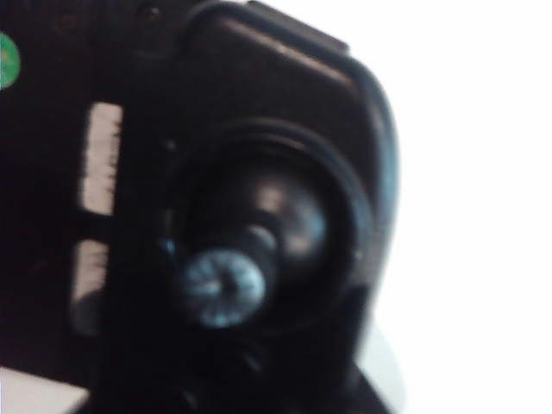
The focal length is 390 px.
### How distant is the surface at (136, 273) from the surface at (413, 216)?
approx. 7.0 centimetres

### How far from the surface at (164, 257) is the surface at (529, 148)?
approx. 8.9 centimetres

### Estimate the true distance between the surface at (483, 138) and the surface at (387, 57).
approx. 3.1 centimetres

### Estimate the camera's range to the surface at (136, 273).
approx. 7.2 centimetres

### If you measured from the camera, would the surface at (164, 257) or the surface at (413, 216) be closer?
the surface at (164, 257)

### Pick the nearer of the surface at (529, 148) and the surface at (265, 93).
the surface at (265, 93)

